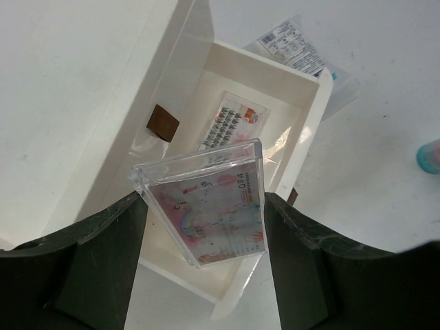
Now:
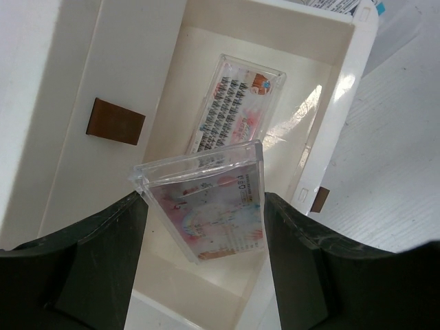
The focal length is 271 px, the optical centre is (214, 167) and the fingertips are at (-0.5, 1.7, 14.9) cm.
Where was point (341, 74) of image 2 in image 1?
[308, 116]
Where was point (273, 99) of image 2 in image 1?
[259, 127]
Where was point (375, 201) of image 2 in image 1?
[327, 214]
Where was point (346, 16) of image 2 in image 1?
[313, 77]
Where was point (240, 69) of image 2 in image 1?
[236, 103]
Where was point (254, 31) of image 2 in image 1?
[250, 78]
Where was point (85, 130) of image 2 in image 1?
[146, 124]
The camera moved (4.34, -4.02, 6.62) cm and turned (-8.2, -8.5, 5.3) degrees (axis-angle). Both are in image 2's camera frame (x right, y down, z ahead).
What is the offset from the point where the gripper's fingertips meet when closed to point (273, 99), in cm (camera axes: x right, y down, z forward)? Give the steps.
In image 1: (259, 127)
Lens distortion: small
With the camera's turn undone = (259, 127) rotated by (8.2, 8.5, -5.3) degrees = (298, 78)
Shift in x = 298 - 273 = 25 px
Pixels from centre = 298 - 214 = 84 px
Depth = (focal length * move right - pixels from centre * move ahead) / shift = (271 * 4.34 - 84 * 6.62) / 25 = (1176.14 - 556.08) / 25 = 620.06 / 25 = 24.8 cm
Right of the camera = (x - centre x) * depth / focal length = (273 - 214) * 24.8 / 271 = 5.4 cm
Down from the camera = (y - centre y) * depth / focal length = (99 - 167) * 24.8 / 271 = -6.2 cm
Offset = (right, down, depth) - fingertips = (5.4, -6.2, 24.8) - (-0.5, 1.7, 14.9) = (5.9, -7.9, 9.9) cm
Between the fingers? no
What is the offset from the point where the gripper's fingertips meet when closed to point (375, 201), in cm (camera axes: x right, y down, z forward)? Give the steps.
In image 1: (327, 214)
Lens distortion: small
With the camera's turn undone = (327, 214) rotated by (8.2, 8.5, -5.3) degrees = (378, 164)
Shift in y = 164 - 201 = -37 px
Pixels from centre = 164 - 167 = -3 px
Depth = (focal length * move down - pixels from centre * move ahead) / shift = (271 * (-4.02) - (-3) * 6.62) / (-37) = (-1089.42 - (-19.86)) / (-37) = -1069.56 / (-37) = 28.9 cm
Right of the camera = (x - centre x) * depth / focal length = (375 - 214) * 28.9 / 271 = 17.2 cm
Down from the camera = (y - centre y) * depth / focal length = (201 - 167) * 28.9 / 271 = 3.6 cm
Offset = (right, down, depth) - fingertips = (17.2, 3.6, 28.9) - (-0.5, 1.7, 14.9) = (17.7, 1.9, 14.0) cm
Between the fingers? no
